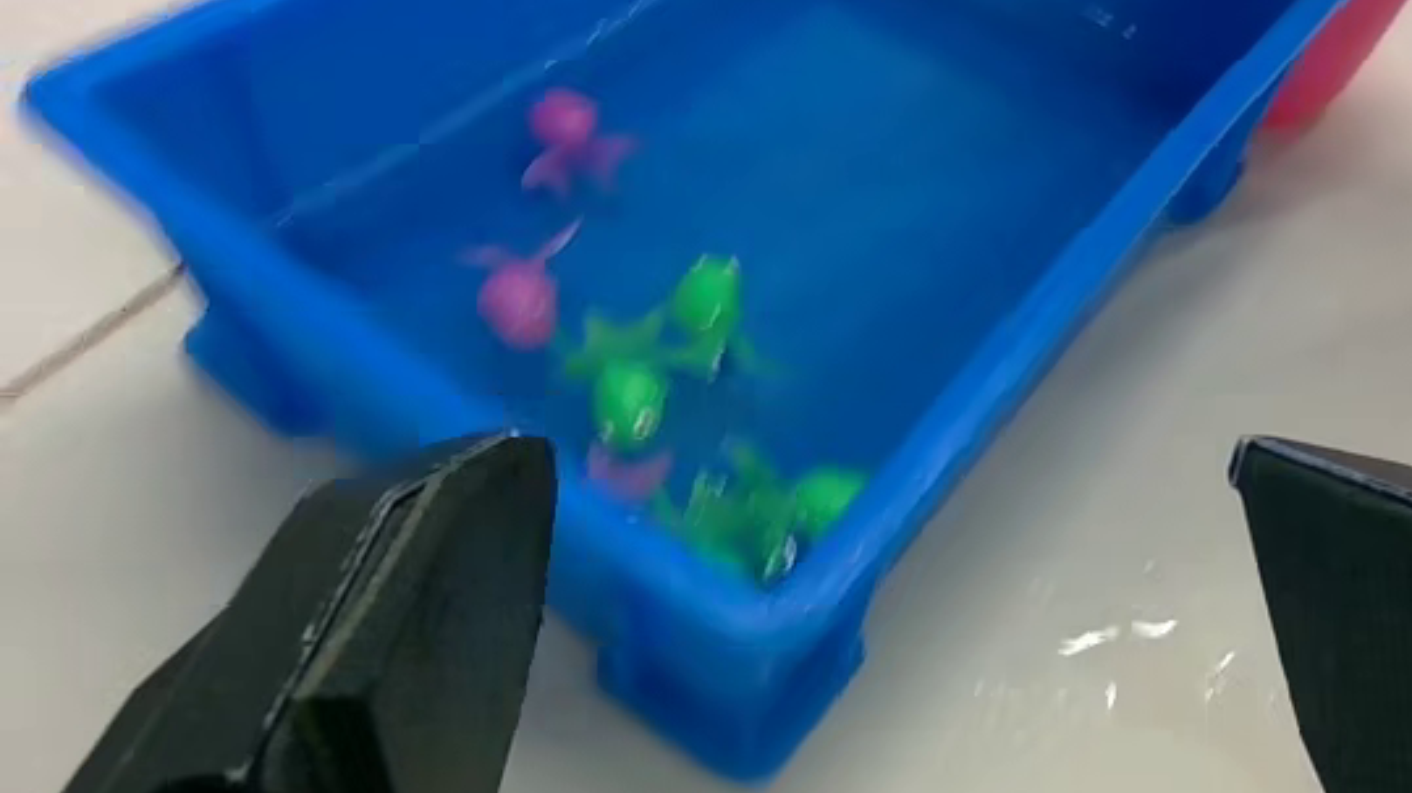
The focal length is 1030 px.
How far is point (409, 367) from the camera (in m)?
0.168
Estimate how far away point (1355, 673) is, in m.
0.080
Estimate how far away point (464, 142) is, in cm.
29.0
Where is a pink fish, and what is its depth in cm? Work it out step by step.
Position in the image: (561, 116)
Endpoints: (535, 137), (631, 149)
Size in pixels = sqrt((631 - 535)^2 + (149 - 137)^2) = 97 px
Actual size: about 2.8 cm
Depth = focal length * actual size / size in pixels = 1030 * 2.8 / 97 = 29.7 cm
